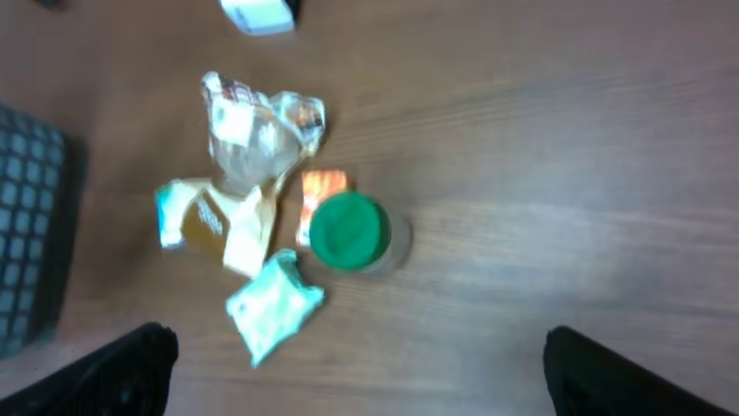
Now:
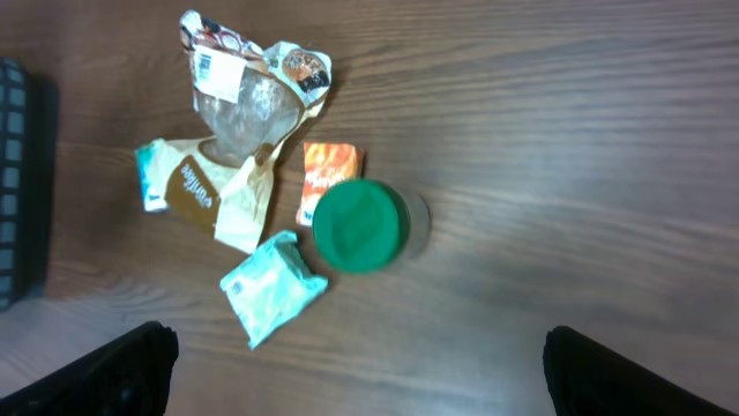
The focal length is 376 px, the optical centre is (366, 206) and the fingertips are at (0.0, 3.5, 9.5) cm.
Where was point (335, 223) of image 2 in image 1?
[327, 227]
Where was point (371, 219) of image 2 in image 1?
[358, 220]
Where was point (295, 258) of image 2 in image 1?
[295, 274]
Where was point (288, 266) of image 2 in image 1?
[288, 279]
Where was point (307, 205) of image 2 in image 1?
[305, 226]
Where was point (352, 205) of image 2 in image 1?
[342, 211]
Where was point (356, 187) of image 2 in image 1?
[344, 198]
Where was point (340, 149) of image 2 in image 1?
[332, 176]
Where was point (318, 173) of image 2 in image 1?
[314, 197]
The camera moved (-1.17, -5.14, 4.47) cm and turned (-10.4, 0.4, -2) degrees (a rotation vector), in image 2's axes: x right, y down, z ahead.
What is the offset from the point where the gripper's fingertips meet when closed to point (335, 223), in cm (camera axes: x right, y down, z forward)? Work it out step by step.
Same point in image 1: (327, 227)
Lens distortion: small
Without the rotation = (327, 227) rotated by (10.4, -0.4, 2) degrees = (325, 157)
Shift in y = 157 - 223 = -66 px
Pixels from centre = 157 - 206 = -49 px
Depth = (focal length · move down - pixels from centre · move ahead) / shift = (376 · (-5.14) - (-49) · 4.47) / (-66) = (-1932.64 - (-219.03)) / (-66) = -1713.61 / (-66) = 26.0 cm
Right of the camera = (x - centre x) · depth / focal length = (335 - 366) · 26.0 / 376 = -2.1 cm
Down from the camera = (y - centre y) · depth / focal length = (223 - 206) · 26.0 / 376 = 1.2 cm
From the fingertips = (right, down, depth) - fingertips = (-2.1, 1.2, 26.0) - (0.0, 3.5, 9.5) = (-2.1, -2.3, 16.5) cm
Between the fingers? no
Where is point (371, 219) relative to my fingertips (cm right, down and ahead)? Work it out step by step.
Same point in image 1: (358, 220)
Lens distortion: small
Without the rotation = (358, 220) rotated by (10.4, -0.4, 2) degrees = (356, 151)
Shift in y = 151 - 219 = -68 px
Pixels from centre = 151 - 206 = -55 px
Depth = (focal length · move down - pixels from centre · move ahead) / shift = (376 · (-5.14) - (-55) · 4.47) / (-68) = (-1932.64 - (-245.85)) / (-68) = -1686.79 / (-68) = 24.8 cm
Right of the camera = (x - centre x) · depth / focal length = (371 - 366) · 24.8 / 376 = 0.3 cm
Down from the camera = (y - centre y) · depth / focal length = (219 - 206) · 24.8 / 376 = 0.9 cm
From the fingertips = (right, down, depth) - fingertips = (0.3, 0.9, 24.8) - (0.0, 3.5, 9.5) = (0.3, -2.6, 15.3) cm
Between the fingers? no
